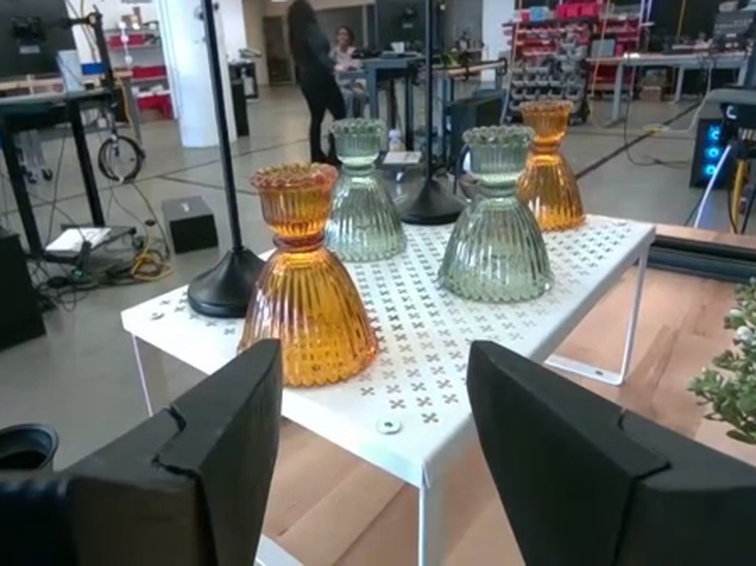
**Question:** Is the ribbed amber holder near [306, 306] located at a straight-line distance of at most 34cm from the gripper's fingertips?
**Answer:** yes

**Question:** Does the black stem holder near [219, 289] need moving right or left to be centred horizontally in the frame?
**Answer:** right

